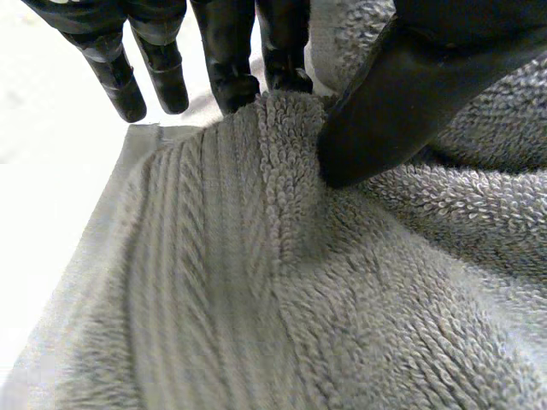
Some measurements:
### What's the camera's distance to point (20, 20), in centimeters? Roughly is fine.
About 58 centimetres.

### Which is the closer of the two, point (26, 206) or point (30, 75)?
Point (26, 206) is in front.

### depth from camera for point (56, 148)
Use centimeters. Roughly is fine.
54 centimetres from the camera.

### How much further from the lens than point (111, 146) is point (32, 131), in centimeters? Roughly is fine.
11 centimetres.

### how far away is point (26, 206) from point (20, 20)
Use centimeters. Roughly is fine.
The distance is about 39 centimetres.

### point (9, 184) further than 30 centimetres from cam
Yes or no?
Yes.

### Q: distance between point (30, 75) and point (32, 131), in centimeters? Roughly is fine.
10 centimetres

